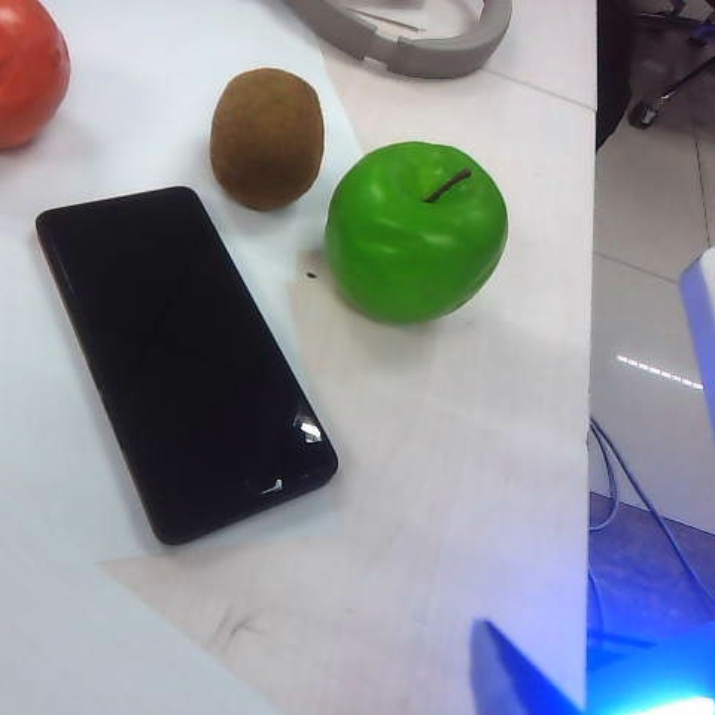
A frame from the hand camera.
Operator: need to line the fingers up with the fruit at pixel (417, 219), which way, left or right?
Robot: right
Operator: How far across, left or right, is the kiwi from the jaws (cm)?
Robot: 0.4 centimeters to the right
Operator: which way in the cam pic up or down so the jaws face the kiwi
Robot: up
